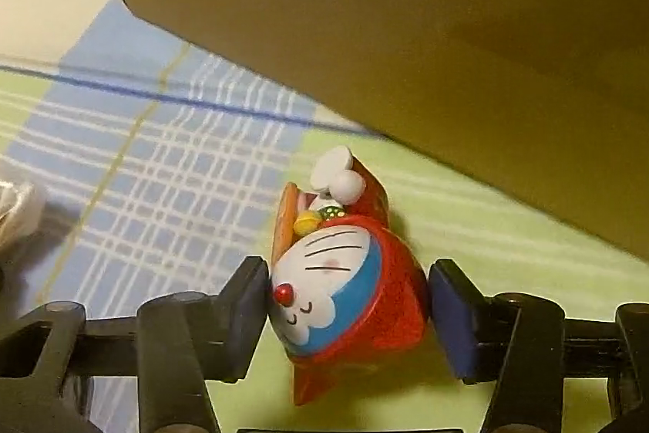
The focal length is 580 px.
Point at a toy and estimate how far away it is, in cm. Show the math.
Location: (348, 288)
Edge pixels: (271, 298), (397, 238)
Apparent span = sqrt((397 - 271)^2 + (298 - 238)^2) = 140 px
Real span ≈ 3.1 cm
Distance = focal length * real span / apparent span = 580 * 3.1 / 140 = 12.8 cm
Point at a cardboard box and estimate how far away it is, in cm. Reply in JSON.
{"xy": [583, 19], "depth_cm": 11.9}
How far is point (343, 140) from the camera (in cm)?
22.3
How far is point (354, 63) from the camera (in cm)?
19.2
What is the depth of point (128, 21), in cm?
28.6
